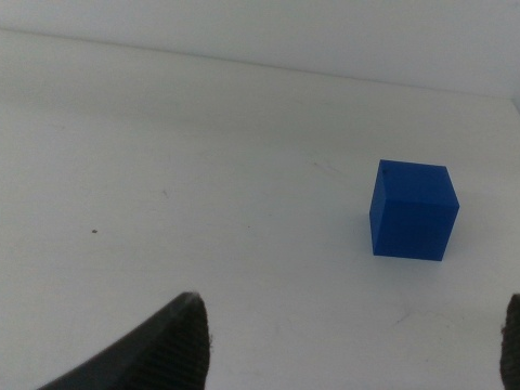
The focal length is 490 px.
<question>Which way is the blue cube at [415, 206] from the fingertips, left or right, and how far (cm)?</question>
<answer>right 4.8</answer>
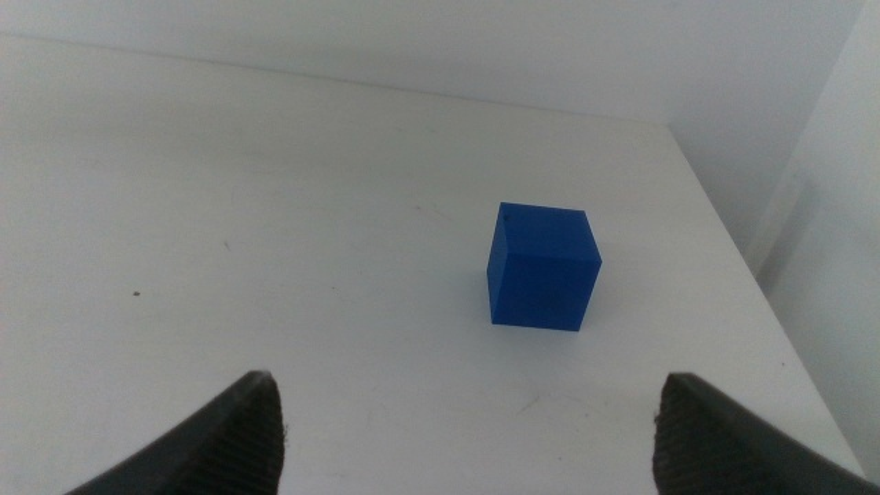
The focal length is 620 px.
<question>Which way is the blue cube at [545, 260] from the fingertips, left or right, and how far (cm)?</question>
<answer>right 4.8</answer>
